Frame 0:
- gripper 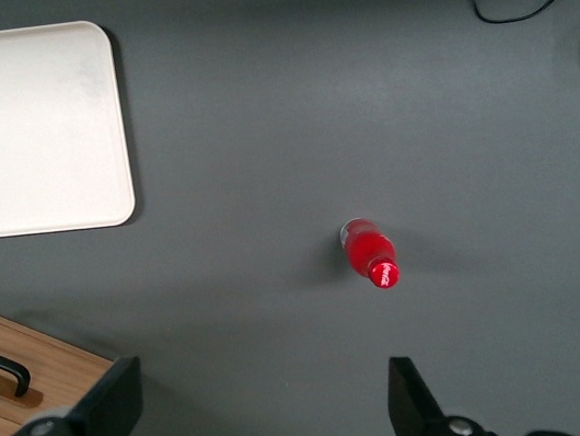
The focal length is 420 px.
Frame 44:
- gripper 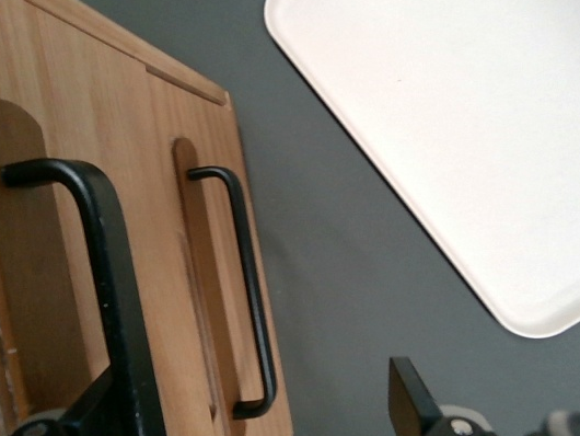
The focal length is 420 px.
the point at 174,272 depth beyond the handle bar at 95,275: 11 centimetres
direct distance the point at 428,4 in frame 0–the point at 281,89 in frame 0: 22 centimetres
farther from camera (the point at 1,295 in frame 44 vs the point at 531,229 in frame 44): the point at 531,229 in frame 44
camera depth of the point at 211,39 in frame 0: 55 centimetres
